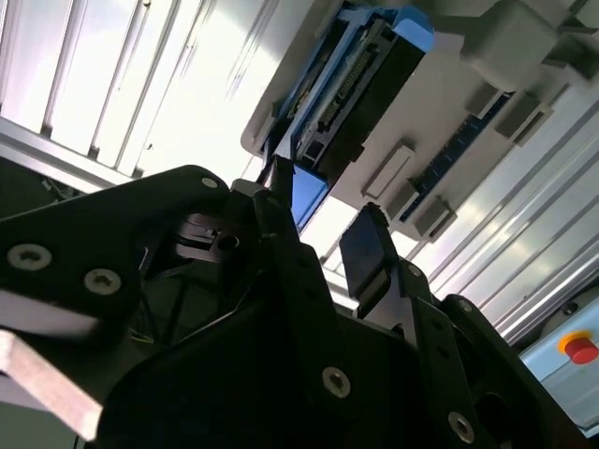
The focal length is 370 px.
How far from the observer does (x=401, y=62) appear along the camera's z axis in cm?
14.9

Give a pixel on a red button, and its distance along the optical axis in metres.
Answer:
[580, 349], 0.394 metres

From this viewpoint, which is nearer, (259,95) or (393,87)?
(393,87)

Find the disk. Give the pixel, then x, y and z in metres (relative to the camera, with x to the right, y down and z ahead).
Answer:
(360, 84), at (0.026, -0.057, 0.154)

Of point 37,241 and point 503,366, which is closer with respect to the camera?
point 37,241

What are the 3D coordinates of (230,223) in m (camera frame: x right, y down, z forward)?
(-0.019, 0.000, 0.104)

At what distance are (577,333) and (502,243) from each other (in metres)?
0.14

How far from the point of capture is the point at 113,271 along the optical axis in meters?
0.07

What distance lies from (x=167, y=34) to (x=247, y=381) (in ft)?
0.95

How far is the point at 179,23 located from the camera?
0.909 ft

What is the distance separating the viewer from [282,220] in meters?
0.11

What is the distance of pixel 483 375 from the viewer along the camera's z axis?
97 mm

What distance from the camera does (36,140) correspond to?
0.32 metres

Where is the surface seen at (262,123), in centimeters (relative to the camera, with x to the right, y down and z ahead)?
(-3.0, -8.3, 31.2)

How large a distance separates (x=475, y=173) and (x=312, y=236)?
16.5 cm

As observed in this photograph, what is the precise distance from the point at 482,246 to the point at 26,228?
40.8 centimetres

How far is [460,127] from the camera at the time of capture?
31.3cm

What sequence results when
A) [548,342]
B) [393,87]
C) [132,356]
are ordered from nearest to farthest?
[132,356] < [393,87] < [548,342]

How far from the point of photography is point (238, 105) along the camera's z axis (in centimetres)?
30.9
